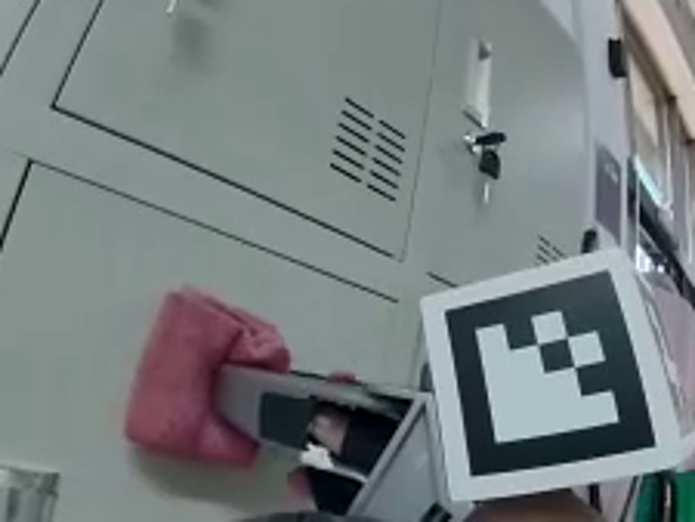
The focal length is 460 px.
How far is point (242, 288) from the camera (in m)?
0.27
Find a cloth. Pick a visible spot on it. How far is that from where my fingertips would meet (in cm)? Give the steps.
Where the fingertips would meet: at (319, 508), depth ≈ 11.0 cm
Cloth: at (202, 335), depth ≈ 22.3 cm
Ahead = object depth - fingertip depth = 22.3 - 11.0 = 11.3 cm
Right of the fingertips ≈ -4.9 cm
Down from the fingertips ≈ -3.4 cm
Distance = sqrt(ahead^2 + right^2 + down^2) = sqrt(11.3^2 + (-4.9)^2 + (-3.4)^2) = 12.8 cm
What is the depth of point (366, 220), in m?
0.33
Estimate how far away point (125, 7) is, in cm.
23.5
